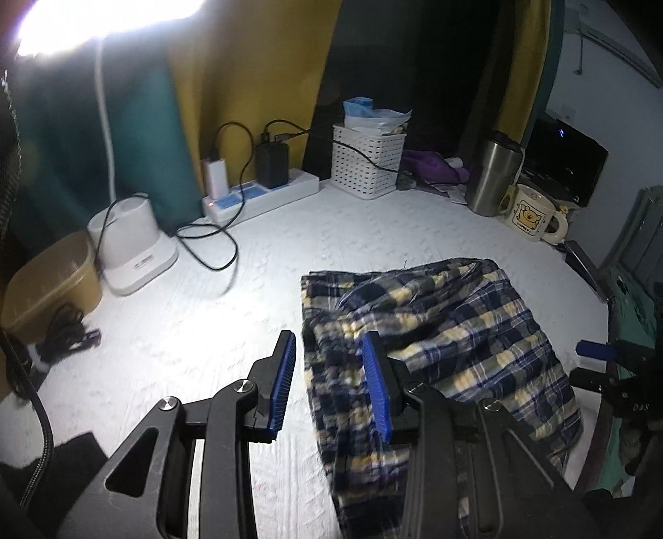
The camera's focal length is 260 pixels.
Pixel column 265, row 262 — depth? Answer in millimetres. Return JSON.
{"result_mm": 287}

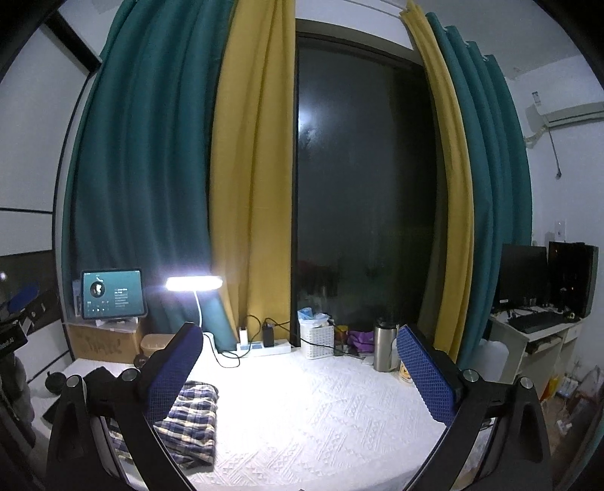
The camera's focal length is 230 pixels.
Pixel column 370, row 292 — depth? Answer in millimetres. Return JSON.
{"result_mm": 910}

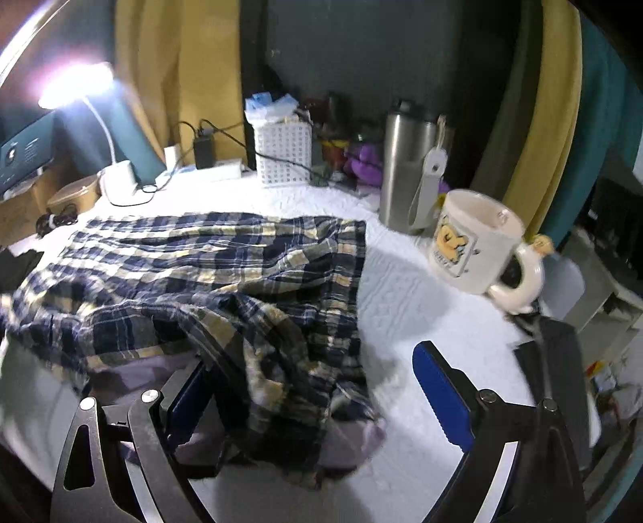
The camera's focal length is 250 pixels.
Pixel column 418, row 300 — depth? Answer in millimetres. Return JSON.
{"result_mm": 226}

